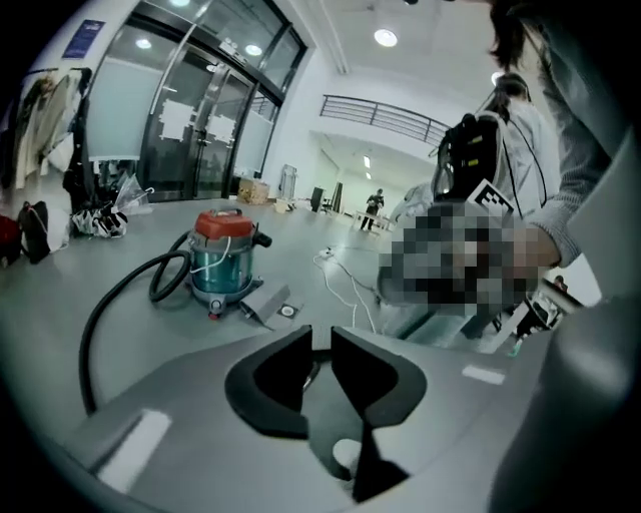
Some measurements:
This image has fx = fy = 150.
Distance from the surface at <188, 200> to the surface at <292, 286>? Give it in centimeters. 259 cm
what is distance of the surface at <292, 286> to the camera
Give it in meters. 1.01 m
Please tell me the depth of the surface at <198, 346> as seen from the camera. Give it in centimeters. 45 cm
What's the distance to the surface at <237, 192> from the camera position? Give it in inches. 120 in
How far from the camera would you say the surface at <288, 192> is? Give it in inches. 163 in
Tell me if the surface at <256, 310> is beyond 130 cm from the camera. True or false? False
